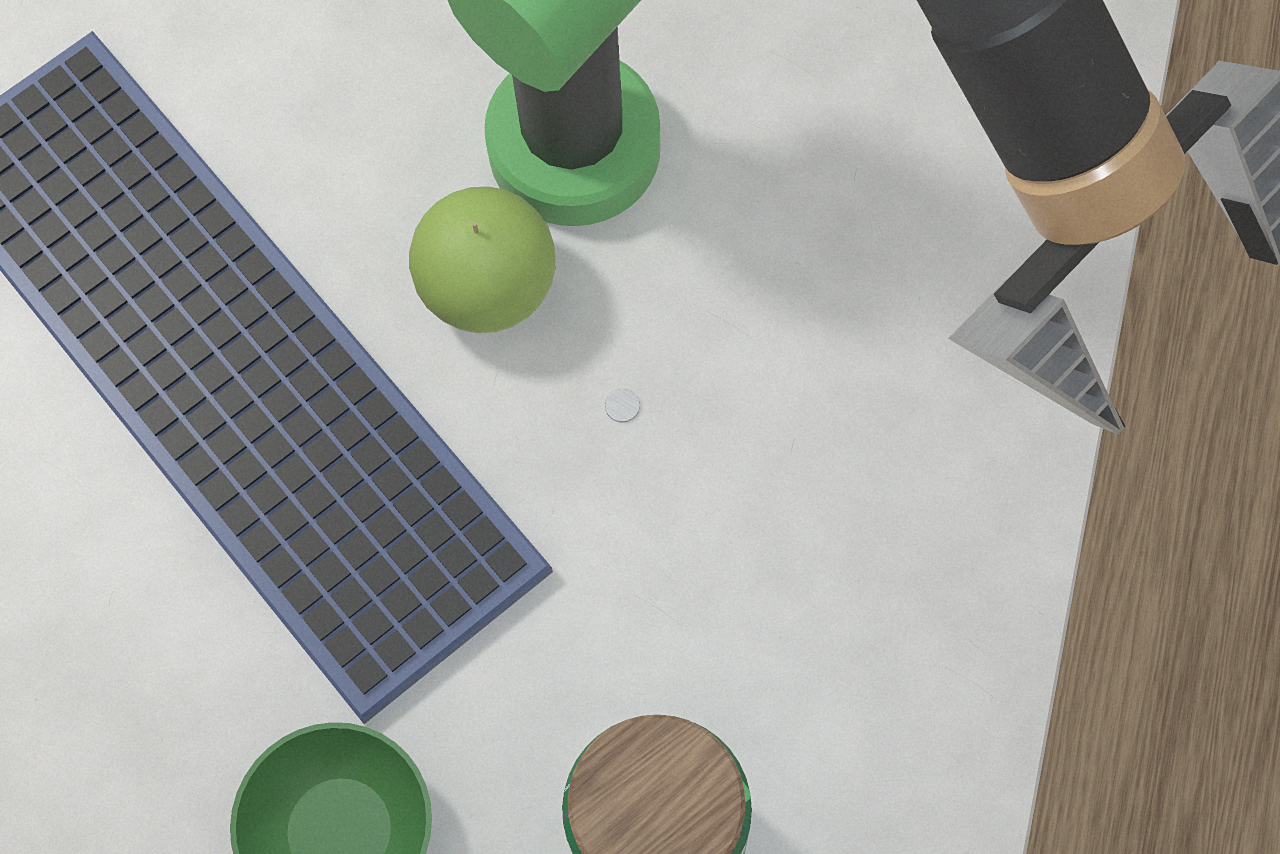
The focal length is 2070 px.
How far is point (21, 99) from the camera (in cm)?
121.6
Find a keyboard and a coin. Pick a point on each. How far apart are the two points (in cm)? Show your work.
Keyboard: at (246, 385), depth: about 115.7 cm
Coin: at (622, 405), depth: about 116.2 cm
Difference in the image plane: about 21.0 cm
Depth difference = 116.2 - 115.7 = 0.5 cm
Distance = sqrt(difference in the image plane^2 + depth difference^2) = sqrt(21.0^2 + 0.5^2) = 21.0 cm
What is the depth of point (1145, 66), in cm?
122.8
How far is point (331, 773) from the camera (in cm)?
109.2
